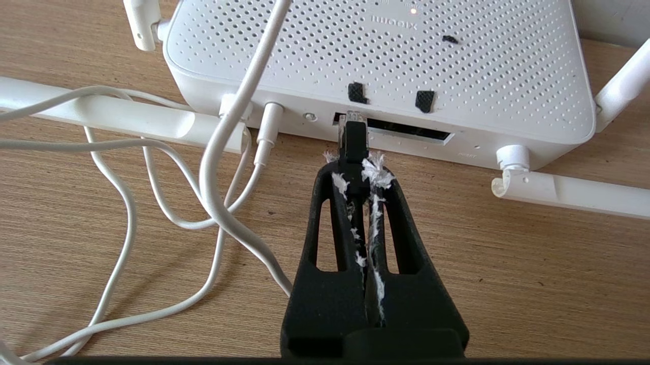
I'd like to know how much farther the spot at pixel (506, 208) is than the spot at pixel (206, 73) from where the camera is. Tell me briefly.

About 3.1 centimetres further away.

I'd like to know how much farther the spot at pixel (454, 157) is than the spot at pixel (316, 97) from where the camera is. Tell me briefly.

About 3.1 centimetres further away.

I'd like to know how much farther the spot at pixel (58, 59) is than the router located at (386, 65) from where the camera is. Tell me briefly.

About 2.9 centimetres further away.

